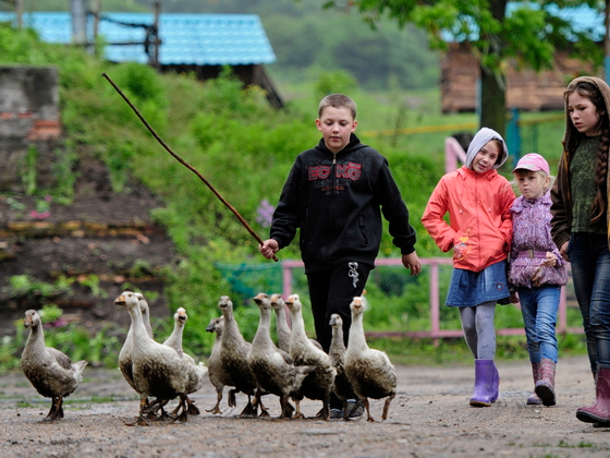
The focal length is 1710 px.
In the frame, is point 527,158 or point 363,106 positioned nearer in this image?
point 527,158

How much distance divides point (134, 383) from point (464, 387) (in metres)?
6.31

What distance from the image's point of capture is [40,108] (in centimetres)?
2878

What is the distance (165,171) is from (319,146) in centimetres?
1745

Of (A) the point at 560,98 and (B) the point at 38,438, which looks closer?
(B) the point at 38,438

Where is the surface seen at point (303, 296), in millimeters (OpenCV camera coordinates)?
(-22, 908, 23178)

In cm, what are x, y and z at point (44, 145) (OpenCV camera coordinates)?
(-438, -140, 2884)

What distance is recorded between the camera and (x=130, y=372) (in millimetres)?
10982

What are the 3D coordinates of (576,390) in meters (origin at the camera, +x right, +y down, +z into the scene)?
(2.36, 1.41, 14.82)

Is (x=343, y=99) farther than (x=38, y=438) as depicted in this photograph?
Yes

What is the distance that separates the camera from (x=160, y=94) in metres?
35.1

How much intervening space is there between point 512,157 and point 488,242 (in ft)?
71.2

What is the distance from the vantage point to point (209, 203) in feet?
92.4

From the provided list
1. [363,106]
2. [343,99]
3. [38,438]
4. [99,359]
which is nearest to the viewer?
[38,438]

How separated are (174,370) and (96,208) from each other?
16.4m

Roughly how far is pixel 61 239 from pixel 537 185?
1313 centimetres

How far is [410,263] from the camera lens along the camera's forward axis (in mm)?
12002

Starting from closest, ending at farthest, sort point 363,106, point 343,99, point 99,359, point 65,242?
point 343,99, point 99,359, point 65,242, point 363,106

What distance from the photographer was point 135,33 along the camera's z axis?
191 feet

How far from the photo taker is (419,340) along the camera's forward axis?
75.3 feet

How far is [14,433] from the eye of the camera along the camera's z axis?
33.2 feet

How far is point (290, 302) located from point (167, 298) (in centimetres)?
1246

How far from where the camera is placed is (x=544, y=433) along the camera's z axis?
31.8 feet
